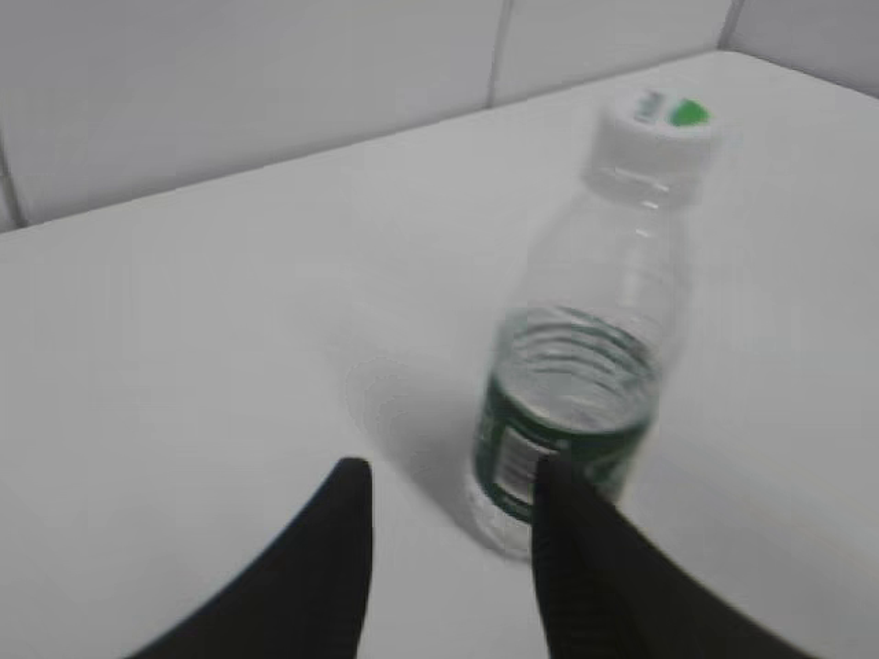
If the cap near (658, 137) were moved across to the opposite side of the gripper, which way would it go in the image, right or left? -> left
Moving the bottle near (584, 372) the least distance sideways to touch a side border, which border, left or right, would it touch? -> right
